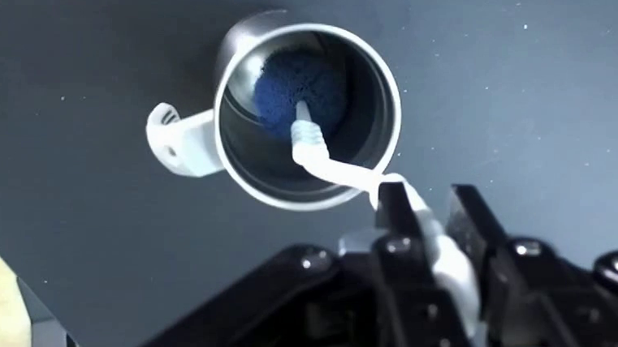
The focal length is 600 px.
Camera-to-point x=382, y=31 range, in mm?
Roughly 484 mm.
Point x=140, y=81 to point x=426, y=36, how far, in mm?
Roughly 236 mm.
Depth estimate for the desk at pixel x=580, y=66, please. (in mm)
Roughly 510 mm.
